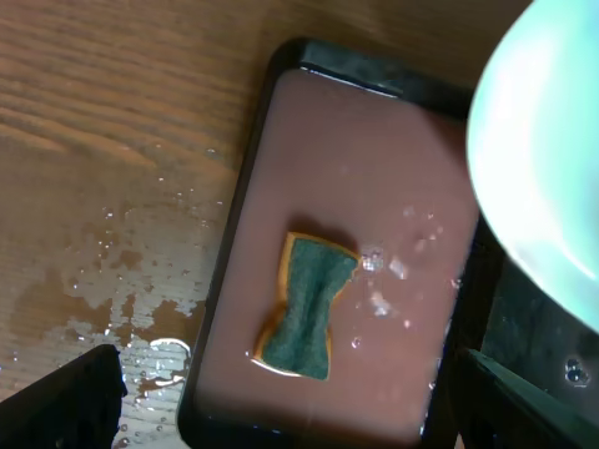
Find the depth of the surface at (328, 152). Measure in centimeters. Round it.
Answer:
roughly 29 centimeters
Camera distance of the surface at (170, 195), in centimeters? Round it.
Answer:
roughly 28 centimeters
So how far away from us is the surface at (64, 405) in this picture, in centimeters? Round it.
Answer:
roughly 7 centimeters
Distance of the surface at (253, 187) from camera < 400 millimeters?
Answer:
yes
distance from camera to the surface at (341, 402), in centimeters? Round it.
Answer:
roughly 30 centimeters
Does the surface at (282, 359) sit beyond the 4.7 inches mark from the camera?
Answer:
yes
